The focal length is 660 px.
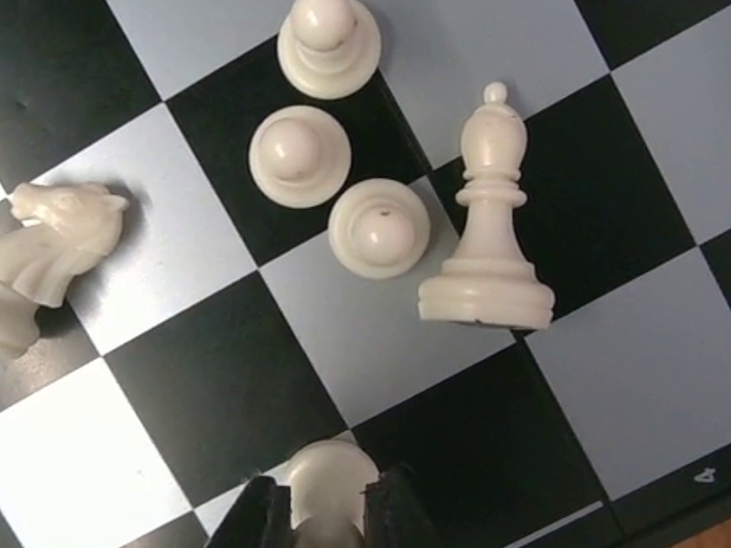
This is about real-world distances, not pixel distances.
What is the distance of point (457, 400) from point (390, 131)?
0.046m

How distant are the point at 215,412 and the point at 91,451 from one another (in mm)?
24

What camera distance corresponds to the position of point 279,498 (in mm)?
78

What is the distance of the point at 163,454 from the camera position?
4.44 inches

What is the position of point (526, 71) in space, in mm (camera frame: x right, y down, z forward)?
(26, -32, 107)

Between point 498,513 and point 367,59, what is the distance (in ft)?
0.258

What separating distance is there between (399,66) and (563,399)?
0.202ft

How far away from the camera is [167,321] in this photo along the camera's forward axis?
0.110 meters

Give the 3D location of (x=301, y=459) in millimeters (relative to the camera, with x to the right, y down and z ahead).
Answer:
(-11, 31, 110)

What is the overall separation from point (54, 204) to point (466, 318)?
0.066m

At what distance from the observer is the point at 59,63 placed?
10.5cm

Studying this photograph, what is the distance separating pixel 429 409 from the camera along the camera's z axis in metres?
0.113

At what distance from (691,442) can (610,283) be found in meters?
0.031

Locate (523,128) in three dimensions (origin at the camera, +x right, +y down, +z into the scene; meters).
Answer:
(0.024, -0.022, 0.102)

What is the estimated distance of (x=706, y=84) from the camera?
107 millimetres

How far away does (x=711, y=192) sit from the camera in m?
0.109

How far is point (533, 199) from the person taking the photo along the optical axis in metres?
0.109

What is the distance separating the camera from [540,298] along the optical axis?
9.3 cm
